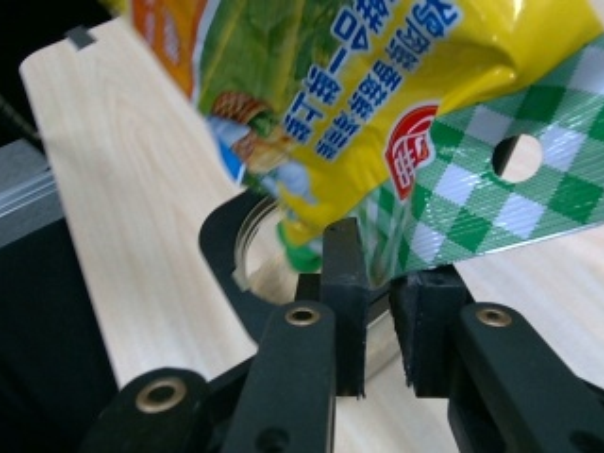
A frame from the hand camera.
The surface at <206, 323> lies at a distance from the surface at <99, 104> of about 254 mm.
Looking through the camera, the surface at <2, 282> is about 389 mm away.
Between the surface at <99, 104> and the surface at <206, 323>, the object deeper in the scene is the surface at <99, 104>.
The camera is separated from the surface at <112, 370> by 343 mm.
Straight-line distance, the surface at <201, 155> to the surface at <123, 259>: 95 mm.
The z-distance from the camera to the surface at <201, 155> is 319 mm.
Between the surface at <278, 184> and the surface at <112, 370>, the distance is 285 mm.
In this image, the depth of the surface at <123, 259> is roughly 276 mm.
